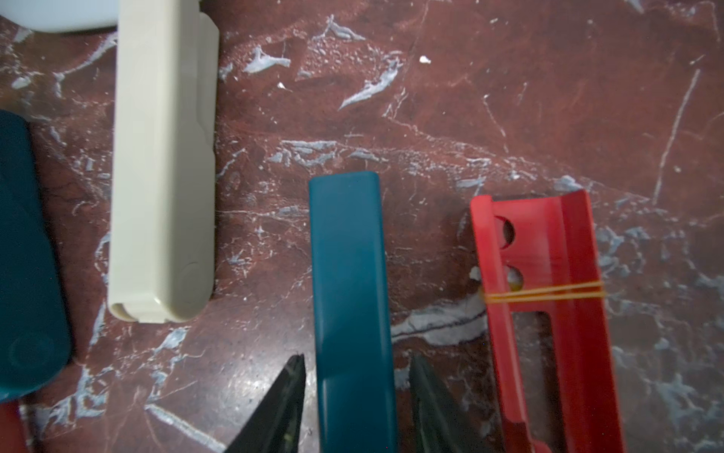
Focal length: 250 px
How far must the fingertips go to be at the teal bar at (355,381) in centimeters? Digits only.
1.0
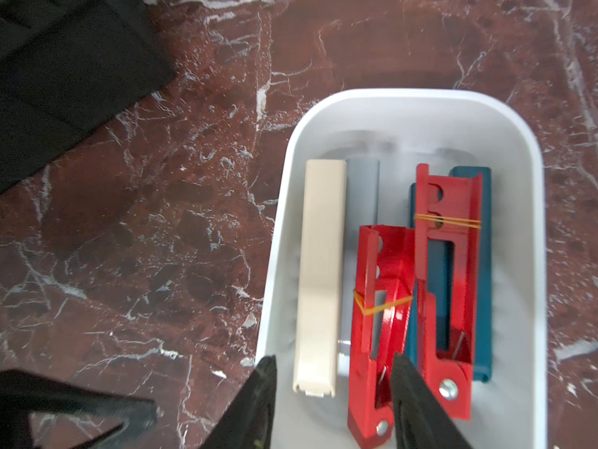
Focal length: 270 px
How far must the fingertips go to be at the red metal bracket at (448,197) in centimeters? Digits only.
14.4
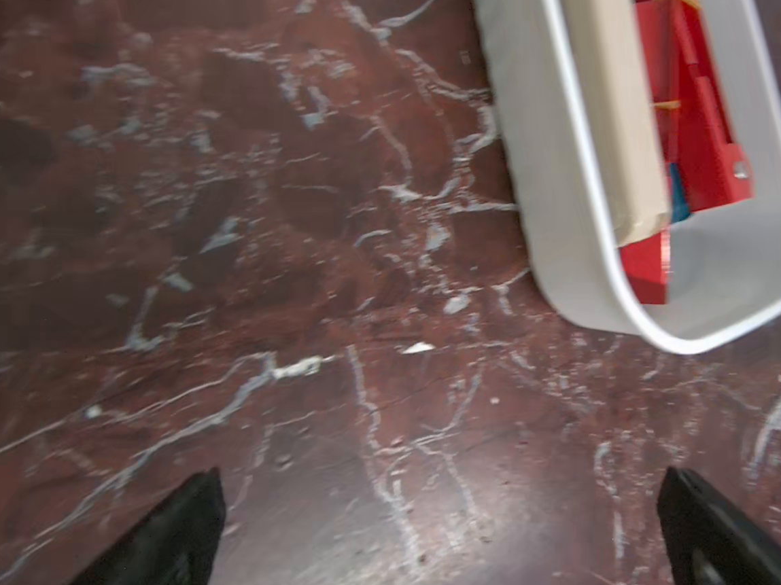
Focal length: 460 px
How far must the fingertips go to be at the white storage box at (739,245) in centimeters? Digits only.
26.4
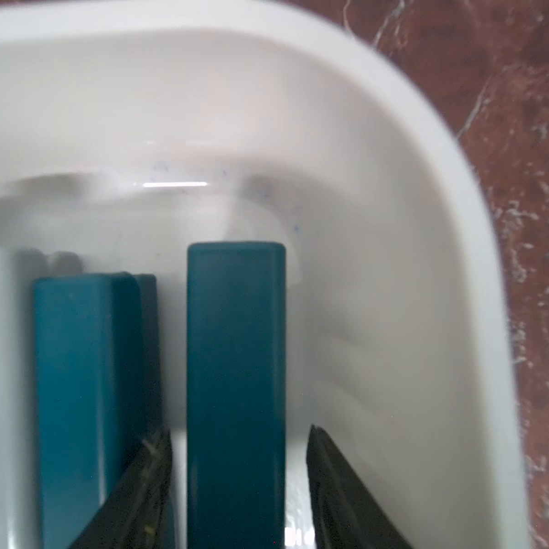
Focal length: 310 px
How far must the fingertips go to be at the teal bar at (242,492) in centimeters? Digits only.
1.4
